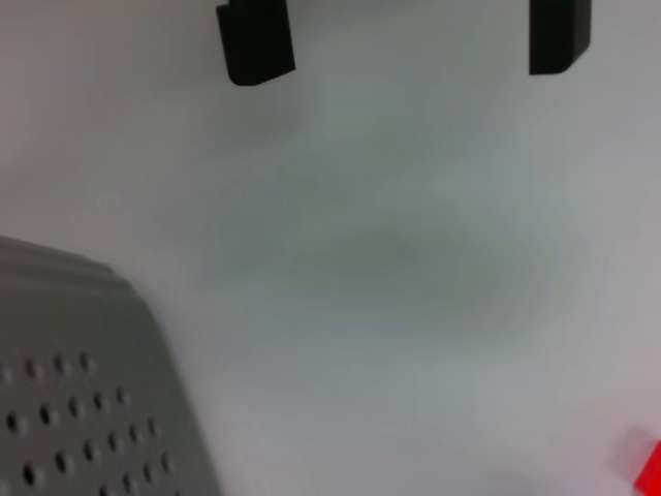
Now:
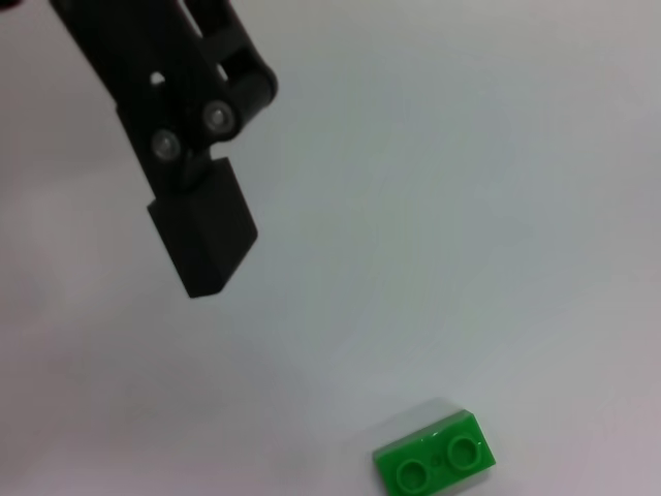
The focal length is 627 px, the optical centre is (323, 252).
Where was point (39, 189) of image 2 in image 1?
[431, 16]
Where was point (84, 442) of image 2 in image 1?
[443, 256]
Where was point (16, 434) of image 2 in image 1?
[382, 239]
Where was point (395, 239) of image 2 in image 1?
out of view
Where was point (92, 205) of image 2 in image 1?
[479, 35]
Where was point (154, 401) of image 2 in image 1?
[516, 229]
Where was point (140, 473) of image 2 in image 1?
[494, 294]
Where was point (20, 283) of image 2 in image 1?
[402, 103]
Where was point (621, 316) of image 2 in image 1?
out of view
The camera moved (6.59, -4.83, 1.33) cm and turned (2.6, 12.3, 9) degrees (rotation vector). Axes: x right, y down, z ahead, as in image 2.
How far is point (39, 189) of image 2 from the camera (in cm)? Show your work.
In image 1: (431, 16)
Lens distortion: small
Corrected for the turn = (431, 16) rotated by (-2.6, -12.3, -9) degrees = (260, 46)
Parallax in x = 260 - 39 = 221 px
Pixels from centre = 260 - 323 = -63 px
Depth = (focal length × move right - pixels from centre × move ahead) / parallax = (627 × 6.59 - (-63) × 1.33) / 221 = (4131.93 - (-83.79)) / 221 = 4215.72 / 221 = 19.1 cm
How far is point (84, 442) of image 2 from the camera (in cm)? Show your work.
In image 1: (443, 256)
Lens distortion: small
Corrected for the turn = (443, 256) rotated by (-2.6, -12.3, -9) degrees = (309, 276)
Parallax in x = 309 - 84 = 225 px
Pixels from centre = 309 - 323 = -14 px
Depth = (focal length × move right - pixels from centre × move ahead) / parallax = (627 × 6.59 - (-14) × 1.33) / 225 = (4131.93 - (-18.62)) / 225 = 4150.55 / 225 = 18.4 cm
